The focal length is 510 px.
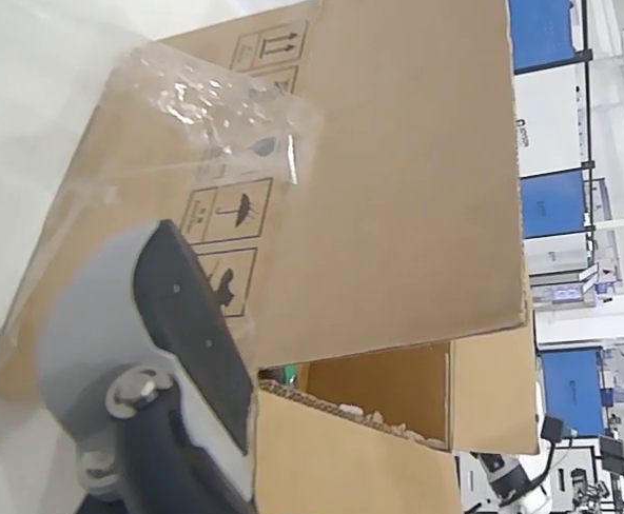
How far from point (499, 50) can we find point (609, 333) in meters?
6.33

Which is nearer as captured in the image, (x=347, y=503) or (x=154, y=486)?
(x=154, y=486)

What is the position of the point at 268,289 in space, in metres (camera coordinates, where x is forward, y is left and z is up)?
(0.224, 0.018, -0.014)

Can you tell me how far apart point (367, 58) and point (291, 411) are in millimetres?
170

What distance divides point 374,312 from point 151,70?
250 millimetres

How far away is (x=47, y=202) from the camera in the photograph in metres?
0.33

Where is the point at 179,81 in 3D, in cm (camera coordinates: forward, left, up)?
(32.4, 7.9, 10.6)

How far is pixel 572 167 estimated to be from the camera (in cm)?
374.0

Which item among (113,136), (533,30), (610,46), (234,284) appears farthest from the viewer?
(610,46)

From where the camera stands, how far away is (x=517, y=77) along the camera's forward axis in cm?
303.3

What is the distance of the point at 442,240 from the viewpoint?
0.17m

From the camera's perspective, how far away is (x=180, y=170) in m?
0.29

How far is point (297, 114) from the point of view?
26.0cm

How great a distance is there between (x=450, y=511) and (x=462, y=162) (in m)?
0.32

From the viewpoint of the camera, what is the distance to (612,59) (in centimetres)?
556.2

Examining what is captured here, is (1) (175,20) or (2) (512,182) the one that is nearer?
(2) (512,182)

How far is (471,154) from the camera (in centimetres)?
17.9

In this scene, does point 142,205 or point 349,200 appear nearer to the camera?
point 349,200

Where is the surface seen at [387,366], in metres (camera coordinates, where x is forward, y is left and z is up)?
(0.521, -0.077, -0.113)

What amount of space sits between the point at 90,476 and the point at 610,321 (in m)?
6.47

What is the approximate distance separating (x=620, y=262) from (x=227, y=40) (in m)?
6.67

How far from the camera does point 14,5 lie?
0.32 metres

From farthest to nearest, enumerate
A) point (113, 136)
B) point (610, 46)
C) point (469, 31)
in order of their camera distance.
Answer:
point (610, 46) > point (113, 136) > point (469, 31)
